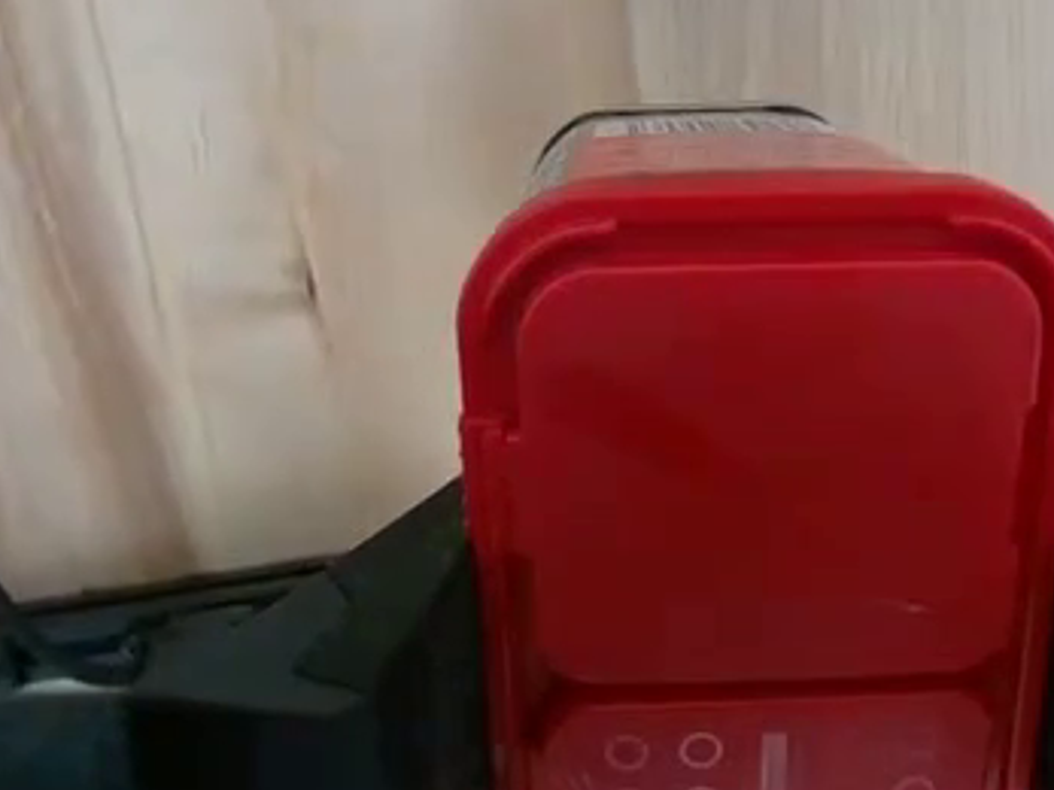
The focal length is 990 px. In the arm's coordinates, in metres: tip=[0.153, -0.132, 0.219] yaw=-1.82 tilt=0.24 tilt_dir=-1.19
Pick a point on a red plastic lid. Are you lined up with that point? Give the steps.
Red plastic lid: at (776, 347)
Spot straight below the gripper: (751, 490)
Gap right in the image: about -0.009 m, after correcting for the viewing angle (in raw pixels, the point is right of the landing spot)
Gap up in the image: about 0.026 m
Image right, in the arm's axes = (cos(yaw), sin(yaw)) = (cos(-1.82), sin(-1.82)) = (-0.247, -0.969)
Image up, in the arm's axes = (-sin(yaw), cos(yaw)) = (0.969, -0.247)
Move = gap right * image right + gap up * image up = -0.009 * (-0.247, -0.969) + 0.026 * (0.969, -0.247) = (0.027, 0.002) m
Goal = tip + move = (0.153, -0.132) + (0.027, 0.002) = (0.180, -0.130) m
Distance to move = sqrt(0.027^2 + 0.002^2) = 0.027 m
Lined up (within 0.02 m)? 0.027 >= 0.02, so no
